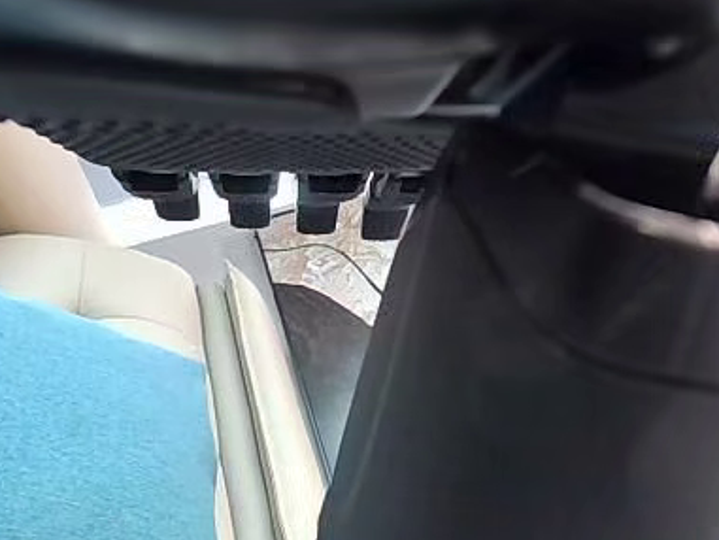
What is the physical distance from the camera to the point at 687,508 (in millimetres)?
64

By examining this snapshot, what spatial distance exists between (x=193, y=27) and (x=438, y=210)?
0.032 meters

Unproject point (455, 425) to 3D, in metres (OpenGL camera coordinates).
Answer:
(0.011, -0.018, -0.065)

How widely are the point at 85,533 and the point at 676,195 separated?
36.0cm

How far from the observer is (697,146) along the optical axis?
59 millimetres

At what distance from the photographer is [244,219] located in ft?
0.413

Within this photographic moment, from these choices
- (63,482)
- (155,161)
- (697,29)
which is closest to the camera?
(697,29)

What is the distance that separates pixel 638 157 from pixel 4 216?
84.6cm

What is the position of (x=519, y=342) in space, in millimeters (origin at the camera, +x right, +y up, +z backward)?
(16, -7, -59)

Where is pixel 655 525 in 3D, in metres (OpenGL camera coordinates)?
(0.032, -0.028, -0.064)

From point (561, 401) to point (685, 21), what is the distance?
0.036m

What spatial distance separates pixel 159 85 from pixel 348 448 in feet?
0.179

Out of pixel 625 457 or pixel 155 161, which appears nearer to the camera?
pixel 625 457

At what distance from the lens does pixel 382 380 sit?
0.241 feet

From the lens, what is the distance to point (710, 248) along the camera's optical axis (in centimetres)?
5.5

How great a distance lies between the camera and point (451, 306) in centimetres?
6.3

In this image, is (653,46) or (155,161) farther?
(155,161)

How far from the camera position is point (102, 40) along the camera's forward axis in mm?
51

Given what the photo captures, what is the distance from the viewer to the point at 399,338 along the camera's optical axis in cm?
7.0

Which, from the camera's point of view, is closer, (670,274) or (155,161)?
(670,274)

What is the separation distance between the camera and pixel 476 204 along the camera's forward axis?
0.204ft

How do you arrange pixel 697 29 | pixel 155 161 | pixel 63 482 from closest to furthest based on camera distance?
pixel 697 29 < pixel 155 161 < pixel 63 482

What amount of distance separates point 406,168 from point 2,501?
0.330m
